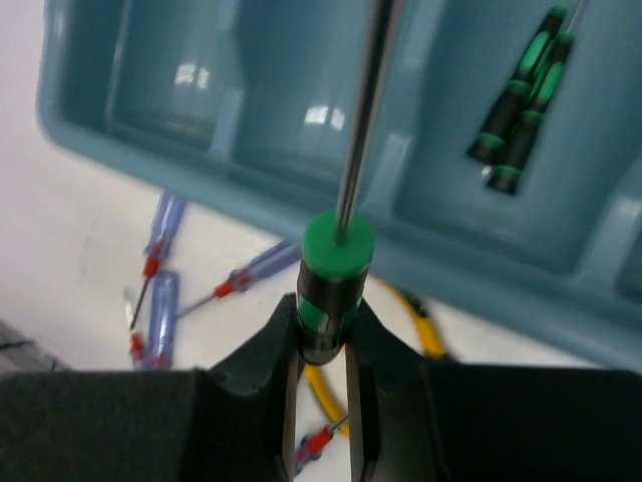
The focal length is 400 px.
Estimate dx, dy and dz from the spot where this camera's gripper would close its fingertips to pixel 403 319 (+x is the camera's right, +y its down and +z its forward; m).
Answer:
(0.059, 0.032, 0.139)

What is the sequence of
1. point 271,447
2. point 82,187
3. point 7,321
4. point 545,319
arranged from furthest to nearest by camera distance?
point 7,321
point 82,187
point 545,319
point 271,447

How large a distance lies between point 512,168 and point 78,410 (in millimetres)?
252

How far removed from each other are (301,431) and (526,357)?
18.7 cm

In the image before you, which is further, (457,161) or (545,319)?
(457,161)

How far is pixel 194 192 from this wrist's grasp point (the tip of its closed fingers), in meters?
0.13

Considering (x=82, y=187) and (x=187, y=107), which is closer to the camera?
(x=187, y=107)

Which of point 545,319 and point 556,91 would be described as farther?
point 556,91

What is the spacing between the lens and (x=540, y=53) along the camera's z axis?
22.8 centimetres

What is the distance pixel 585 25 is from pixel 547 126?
0.06 m

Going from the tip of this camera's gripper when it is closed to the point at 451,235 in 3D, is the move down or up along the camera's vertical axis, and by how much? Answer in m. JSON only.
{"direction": "up", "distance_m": 0.028}

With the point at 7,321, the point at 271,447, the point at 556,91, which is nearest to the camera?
the point at 271,447

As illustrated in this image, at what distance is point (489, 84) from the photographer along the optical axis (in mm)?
245

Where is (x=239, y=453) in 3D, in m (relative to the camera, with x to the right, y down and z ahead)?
(-0.011, 0.028, 0.052)

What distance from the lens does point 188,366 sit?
0.37 metres

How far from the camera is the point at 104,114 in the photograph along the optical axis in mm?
307

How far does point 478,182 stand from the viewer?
0.25m

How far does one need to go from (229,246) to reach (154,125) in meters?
0.12

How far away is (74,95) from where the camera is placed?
0.29 m

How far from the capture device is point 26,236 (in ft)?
1.48

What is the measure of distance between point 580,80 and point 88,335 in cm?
48.9

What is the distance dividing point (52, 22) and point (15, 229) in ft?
0.94

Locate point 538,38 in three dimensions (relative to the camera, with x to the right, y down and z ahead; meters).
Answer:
(0.124, -0.120, 0.228)

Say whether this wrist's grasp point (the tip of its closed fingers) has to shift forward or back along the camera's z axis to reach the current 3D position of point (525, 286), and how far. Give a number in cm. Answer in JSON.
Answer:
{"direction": "forward", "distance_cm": 3.7}

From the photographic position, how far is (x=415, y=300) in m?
0.27

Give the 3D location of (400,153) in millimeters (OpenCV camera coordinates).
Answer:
(44, -53, 229)

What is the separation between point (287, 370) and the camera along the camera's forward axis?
0.08 m
